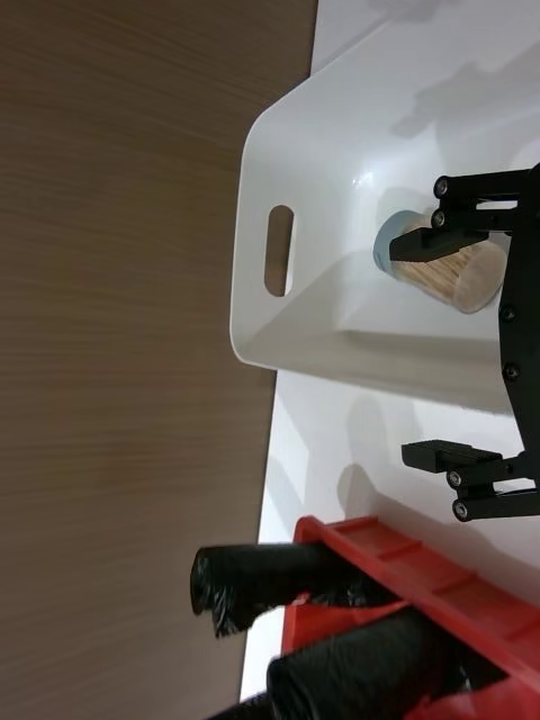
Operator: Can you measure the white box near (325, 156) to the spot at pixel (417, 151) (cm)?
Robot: 7.6
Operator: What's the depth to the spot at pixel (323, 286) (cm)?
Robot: 41.1
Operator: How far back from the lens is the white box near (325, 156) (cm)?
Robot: 37.9
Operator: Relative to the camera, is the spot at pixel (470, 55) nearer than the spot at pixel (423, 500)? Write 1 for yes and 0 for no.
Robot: 1
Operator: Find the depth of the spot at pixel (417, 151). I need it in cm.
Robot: 35.1
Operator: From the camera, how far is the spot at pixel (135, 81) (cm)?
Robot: 38.8
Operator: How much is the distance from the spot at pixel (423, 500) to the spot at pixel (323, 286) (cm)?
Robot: 20.3
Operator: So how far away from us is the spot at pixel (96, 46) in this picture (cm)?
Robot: 36.7
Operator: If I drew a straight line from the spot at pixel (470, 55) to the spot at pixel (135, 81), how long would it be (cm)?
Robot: 28.1
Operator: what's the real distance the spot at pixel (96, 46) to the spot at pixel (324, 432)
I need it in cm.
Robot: 39.9
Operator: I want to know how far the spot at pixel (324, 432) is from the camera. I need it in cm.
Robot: 44.9
